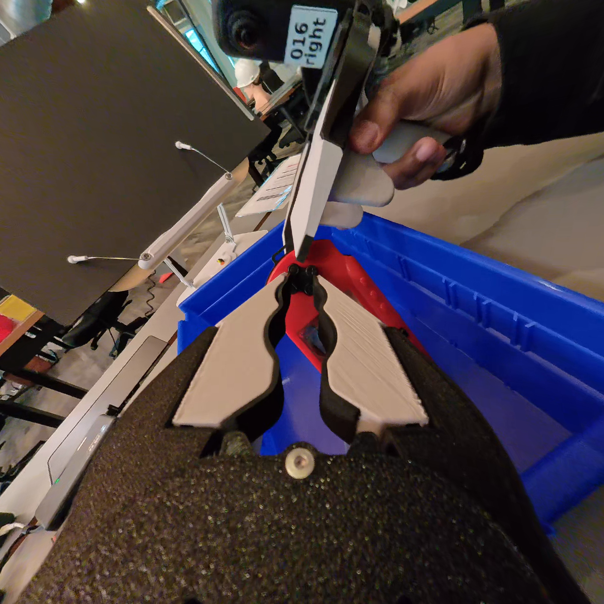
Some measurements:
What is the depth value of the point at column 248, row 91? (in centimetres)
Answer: Maybe 277.2cm.
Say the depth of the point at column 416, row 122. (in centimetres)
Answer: 17.6cm or so.
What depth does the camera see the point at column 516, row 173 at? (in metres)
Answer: Around 0.298m.
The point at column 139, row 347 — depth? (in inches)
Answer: 20.9in from the camera.
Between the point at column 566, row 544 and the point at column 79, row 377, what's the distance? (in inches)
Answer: ~132.7in
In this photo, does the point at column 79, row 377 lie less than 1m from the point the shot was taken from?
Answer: No.
